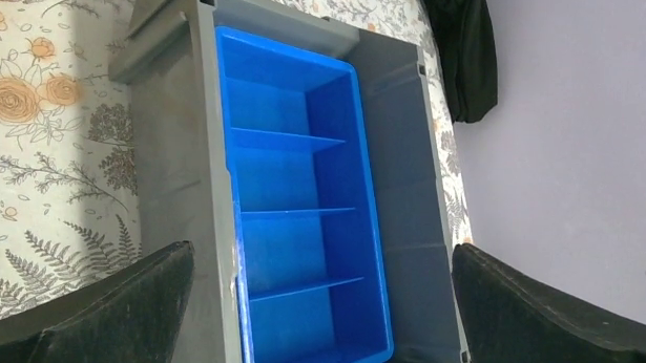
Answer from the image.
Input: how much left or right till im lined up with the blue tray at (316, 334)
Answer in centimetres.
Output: 1.4 cm to the left.
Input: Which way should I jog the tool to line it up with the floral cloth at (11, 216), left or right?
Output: Left.
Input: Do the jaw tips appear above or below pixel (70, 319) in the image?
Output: Above.
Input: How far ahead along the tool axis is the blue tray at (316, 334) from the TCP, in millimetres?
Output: 134 mm.
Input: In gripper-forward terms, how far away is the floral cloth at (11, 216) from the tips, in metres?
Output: 0.129 m.
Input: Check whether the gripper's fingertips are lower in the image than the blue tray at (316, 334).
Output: No.
